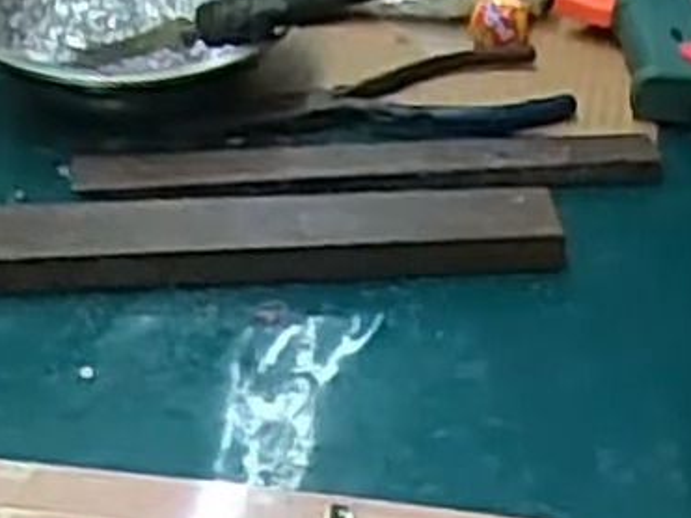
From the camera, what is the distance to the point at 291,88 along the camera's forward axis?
0.558m

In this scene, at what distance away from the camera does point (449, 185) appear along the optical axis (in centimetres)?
49.7

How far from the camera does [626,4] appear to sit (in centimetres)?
59.0

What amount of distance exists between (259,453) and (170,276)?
0.088 metres

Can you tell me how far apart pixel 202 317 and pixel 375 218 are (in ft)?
0.223

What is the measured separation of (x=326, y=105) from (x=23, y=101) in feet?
0.374

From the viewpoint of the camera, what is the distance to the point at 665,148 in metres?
0.535

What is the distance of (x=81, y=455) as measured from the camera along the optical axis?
392mm

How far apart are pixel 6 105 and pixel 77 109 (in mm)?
29

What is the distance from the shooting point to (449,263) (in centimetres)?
46.8

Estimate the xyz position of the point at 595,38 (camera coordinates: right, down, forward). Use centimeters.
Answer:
(11.3, -10.0, 61.0)

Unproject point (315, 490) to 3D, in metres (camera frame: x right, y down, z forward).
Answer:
(-0.007, 0.063, 0.380)

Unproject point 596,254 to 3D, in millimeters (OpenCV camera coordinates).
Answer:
(90, -2, 486)

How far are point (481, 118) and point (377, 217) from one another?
0.086 meters

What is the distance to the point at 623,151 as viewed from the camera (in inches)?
20.71

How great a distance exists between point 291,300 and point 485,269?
6.7 centimetres

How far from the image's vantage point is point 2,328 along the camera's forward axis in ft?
1.450

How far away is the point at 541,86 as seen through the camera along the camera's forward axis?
0.566 metres
